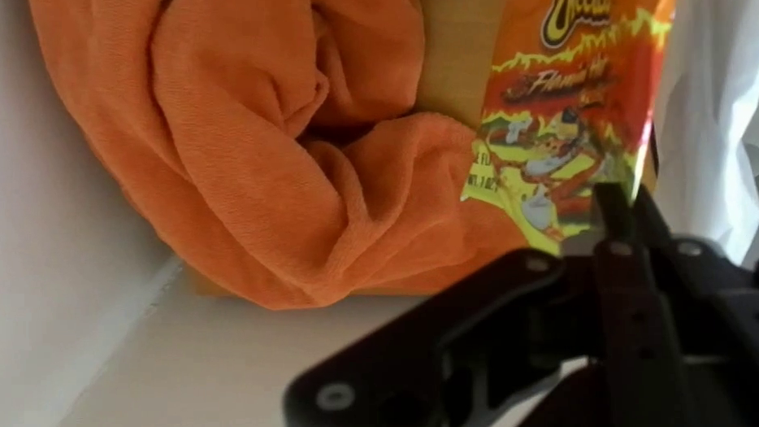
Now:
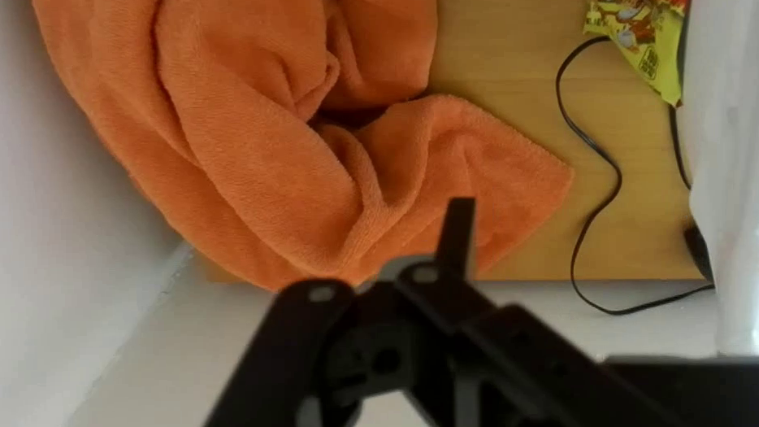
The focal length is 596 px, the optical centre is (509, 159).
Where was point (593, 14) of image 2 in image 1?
hidden
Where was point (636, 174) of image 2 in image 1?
hidden
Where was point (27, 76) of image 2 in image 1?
[25, 91]
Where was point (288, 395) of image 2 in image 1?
on the gripper
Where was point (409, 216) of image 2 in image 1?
[393, 231]
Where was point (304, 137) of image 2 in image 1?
[292, 152]
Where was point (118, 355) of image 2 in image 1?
[106, 365]
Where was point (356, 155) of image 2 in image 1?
[343, 171]
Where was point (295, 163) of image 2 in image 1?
[283, 177]
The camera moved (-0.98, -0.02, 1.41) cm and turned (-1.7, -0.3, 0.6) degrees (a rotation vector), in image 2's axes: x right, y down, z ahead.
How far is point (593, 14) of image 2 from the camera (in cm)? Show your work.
Match in image 1: hidden, so can't triangulate
Depth by eye ≈ 42.5 cm
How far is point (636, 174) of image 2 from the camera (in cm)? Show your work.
Match in image 1: hidden, so can't triangulate
Depth by eye ≈ 51.1 cm
